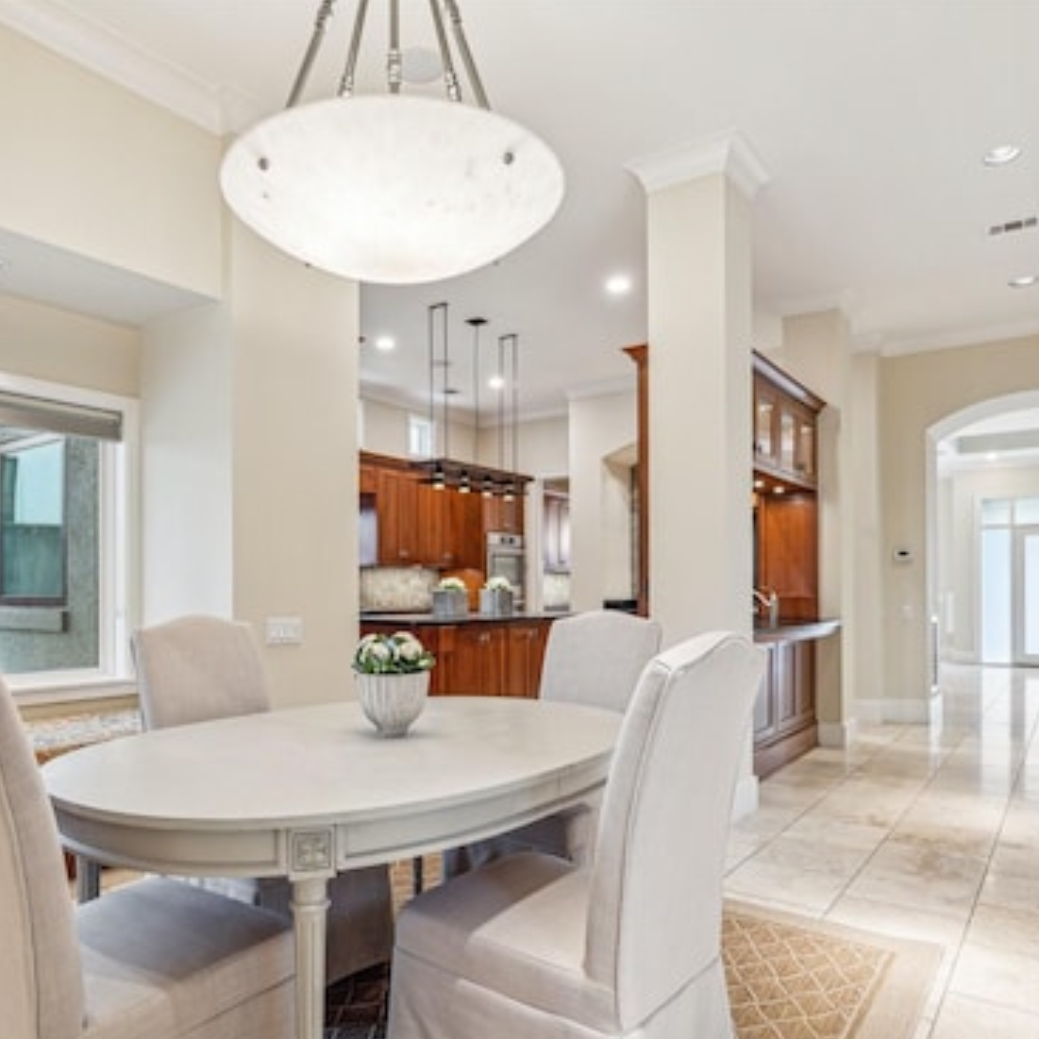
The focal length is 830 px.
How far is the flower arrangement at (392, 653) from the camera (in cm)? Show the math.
Opposite edges: (352, 658), (433, 656)
Real size ≈ 20.7 cm
Apparent size = √((433 - 352)² + (658 - 656)²) = 81 px
Depth = focal length × real size / apparent size = 830 × 20.7 / 81 = 212.1 cm
